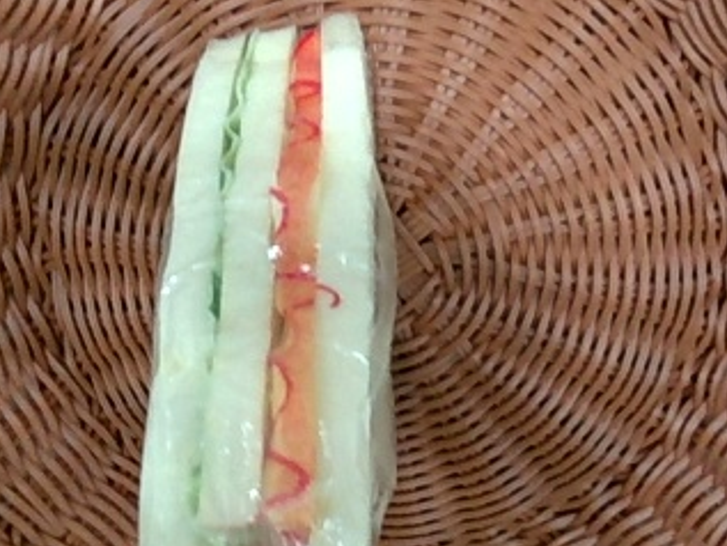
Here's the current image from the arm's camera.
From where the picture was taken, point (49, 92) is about 10.8 in away.
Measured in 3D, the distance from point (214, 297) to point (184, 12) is 4.1 in.
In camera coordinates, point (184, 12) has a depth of 10.5 in.
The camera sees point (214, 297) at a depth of 8.1 in.
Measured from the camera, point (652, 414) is 11.3 in away.
